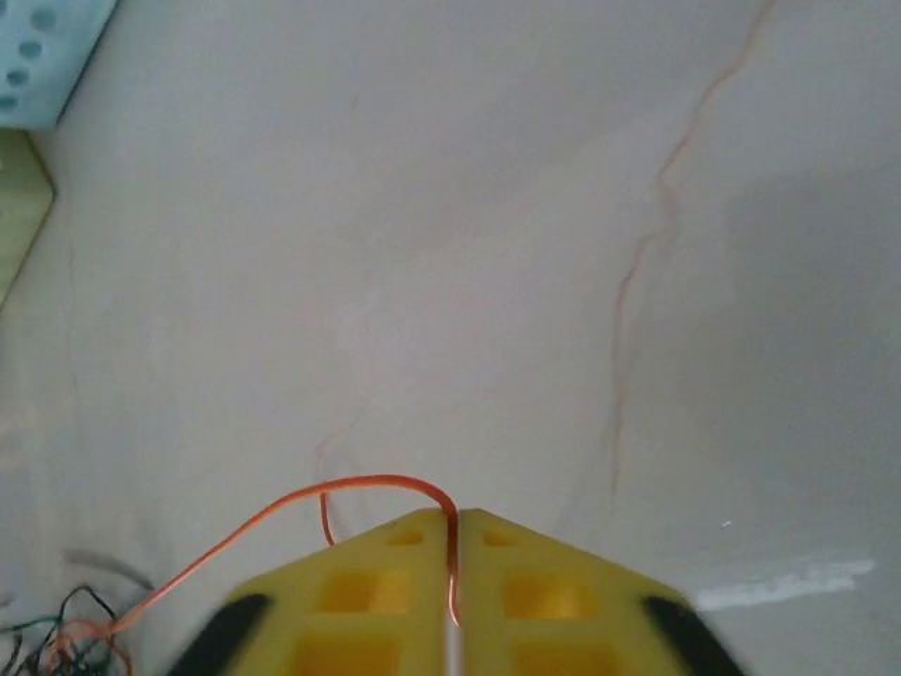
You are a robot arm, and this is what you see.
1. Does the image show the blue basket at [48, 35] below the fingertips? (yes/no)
No.
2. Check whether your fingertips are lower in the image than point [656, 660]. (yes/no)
No.
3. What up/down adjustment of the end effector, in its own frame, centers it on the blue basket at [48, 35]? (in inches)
3.2 inches up.
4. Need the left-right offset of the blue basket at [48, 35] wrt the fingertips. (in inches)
5.8 inches to the left.
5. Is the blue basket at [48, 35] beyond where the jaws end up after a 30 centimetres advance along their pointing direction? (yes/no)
No
